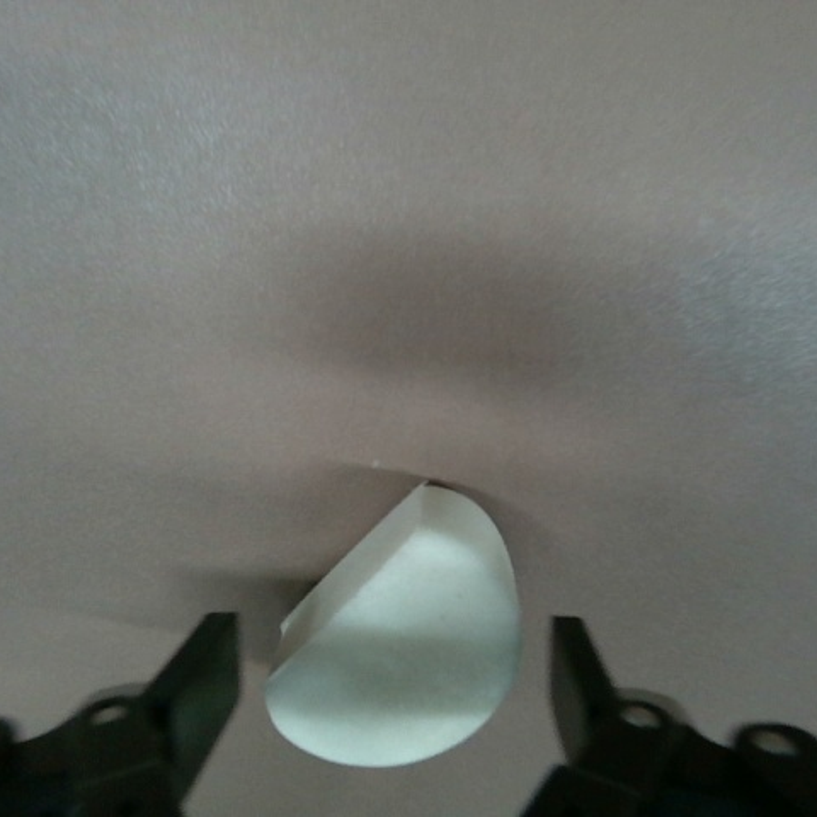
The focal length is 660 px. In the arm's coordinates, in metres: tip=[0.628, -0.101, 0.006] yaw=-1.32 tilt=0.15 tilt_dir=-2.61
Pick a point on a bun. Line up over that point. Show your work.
Bun: pixel (395, 657)
Spot straight below the gripper: (392, 665)
Offset right in the picture ≈ 0.002 m
Offset up in the picture ≈ 0.015 m
Picture right, in the arm's axes = (cos(yaw), sin(yaw)) = (cos(-1.32), sin(-1.32)) = (0.248, -0.969)
Picture up, in the arm's axes = (-sin(yaw), cos(yaw)) = (0.969, 0.248)
Move = offset right * picture right + offset up * picture up = 0.002 * (0.248, -0.969) + 0.015 * (0.969, 0.248) = (0.015, 0.002) m
New position = tip + move = (0.628, -0.101) + (0.015, 0.002) = (0.643, -0.099) m
Distance to move = sqrt(0.015^2 + 0.002^2) = 0.015 m
Lined up before moving (within 0.02 m)? 0.015 < 0.02, so yes
